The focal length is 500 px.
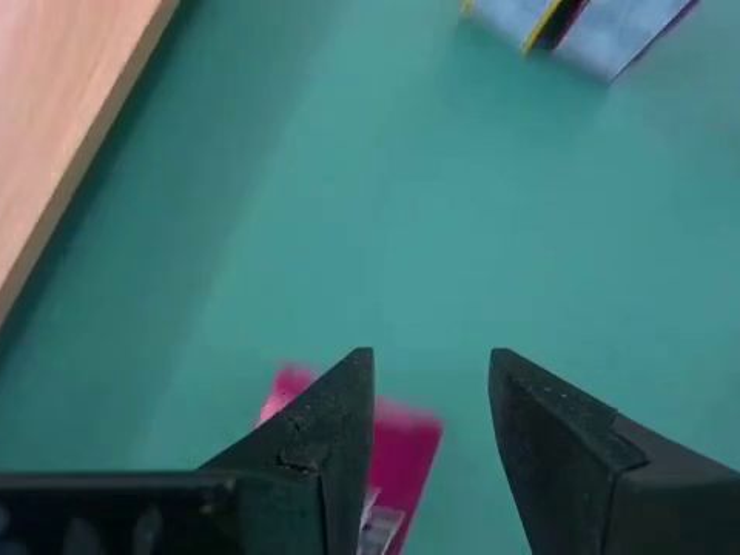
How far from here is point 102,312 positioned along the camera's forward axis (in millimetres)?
237

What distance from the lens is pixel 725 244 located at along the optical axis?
0.268 meters

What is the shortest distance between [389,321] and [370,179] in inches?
2.87

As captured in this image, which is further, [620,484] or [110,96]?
[110,96]

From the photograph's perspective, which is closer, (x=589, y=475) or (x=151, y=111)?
(x=589, y=475)

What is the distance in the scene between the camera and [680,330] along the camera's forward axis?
25.8cm

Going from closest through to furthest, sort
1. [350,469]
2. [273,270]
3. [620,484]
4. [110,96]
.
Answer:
[620,484] < [350,469] < [110,96] < [273,270]

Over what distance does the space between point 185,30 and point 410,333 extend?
19.4 cm

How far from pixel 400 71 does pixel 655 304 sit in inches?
7.23

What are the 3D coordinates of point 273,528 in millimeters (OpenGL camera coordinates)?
(-8, -22, -43)

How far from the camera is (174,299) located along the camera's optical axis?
0.240m

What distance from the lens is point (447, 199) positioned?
25.7 cm

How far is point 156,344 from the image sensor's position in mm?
237

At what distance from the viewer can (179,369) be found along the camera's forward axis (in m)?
0.236

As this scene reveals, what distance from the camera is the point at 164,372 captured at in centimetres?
23.5

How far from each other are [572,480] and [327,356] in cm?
18.1

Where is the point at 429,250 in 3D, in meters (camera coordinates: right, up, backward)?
(0.030, 0.014, -0.253)

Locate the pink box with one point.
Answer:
[403,449]
